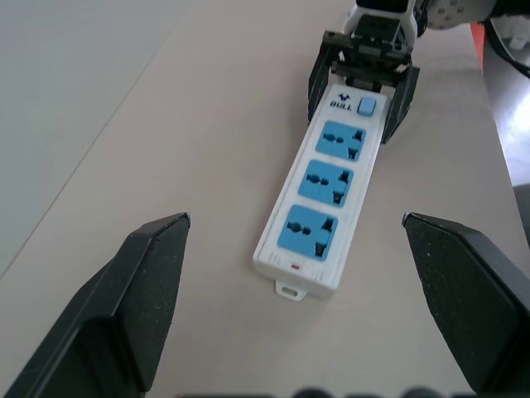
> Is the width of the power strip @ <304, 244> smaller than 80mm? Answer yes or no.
yes
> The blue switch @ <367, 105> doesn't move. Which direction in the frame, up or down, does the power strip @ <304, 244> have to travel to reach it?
up
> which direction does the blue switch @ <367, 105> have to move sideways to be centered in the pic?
left
